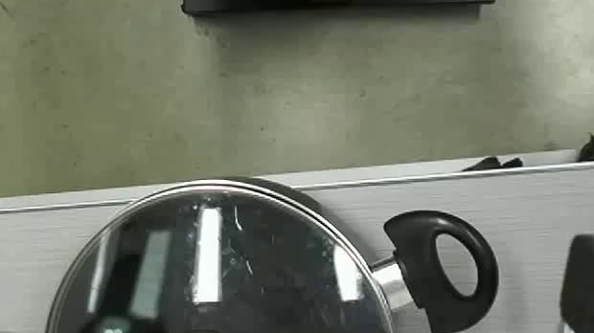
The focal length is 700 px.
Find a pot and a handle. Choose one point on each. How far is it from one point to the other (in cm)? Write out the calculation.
Pot: pixel (261, 289), depth ≈ 50.5 cm
Handle: pixel (452, 308), depth ≈ 44.8 cm
Gap in the image plane ≈ 12.0 cm
Depth gap = 50.5 − 44.8 = 5.7 cm
Total distance = √(gap in the image plane² + depth gap²) = √(12.0² + 5.7²) = 13.3 cm
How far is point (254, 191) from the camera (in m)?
0.496
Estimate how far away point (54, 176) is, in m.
1.698
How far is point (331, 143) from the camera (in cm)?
153.3
